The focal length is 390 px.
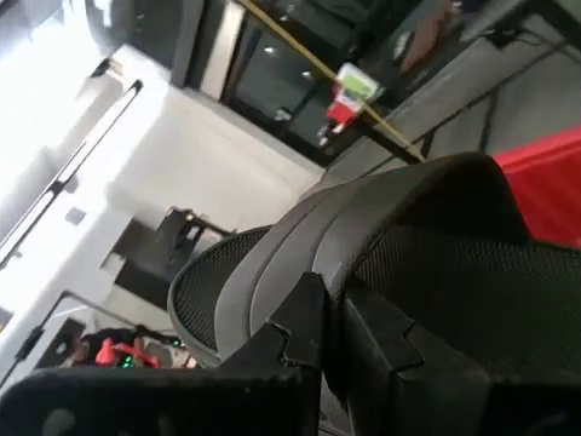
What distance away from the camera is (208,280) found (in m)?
0.186

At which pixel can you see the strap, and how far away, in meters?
(352,230), 0.110 meters

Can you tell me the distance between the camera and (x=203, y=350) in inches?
6.12

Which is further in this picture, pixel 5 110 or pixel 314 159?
pixel 314 159

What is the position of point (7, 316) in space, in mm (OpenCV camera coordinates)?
(-2413, 842, 3315)

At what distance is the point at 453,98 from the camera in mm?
2925

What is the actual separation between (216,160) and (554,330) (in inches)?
185.94

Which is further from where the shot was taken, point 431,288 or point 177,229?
point 177,229

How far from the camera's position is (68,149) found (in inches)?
146.02

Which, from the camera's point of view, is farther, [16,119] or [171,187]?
[171,187]

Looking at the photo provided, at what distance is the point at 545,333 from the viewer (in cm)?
13.5

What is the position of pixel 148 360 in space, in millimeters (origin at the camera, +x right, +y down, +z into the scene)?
(-1046, 1046, 2863)

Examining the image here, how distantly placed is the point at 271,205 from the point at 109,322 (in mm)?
2262

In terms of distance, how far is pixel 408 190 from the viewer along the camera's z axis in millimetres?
116

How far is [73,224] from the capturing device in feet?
12.151

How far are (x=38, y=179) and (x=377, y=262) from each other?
4133mm

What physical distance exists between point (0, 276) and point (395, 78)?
354.6cm

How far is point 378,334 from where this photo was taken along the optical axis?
0.222 ft
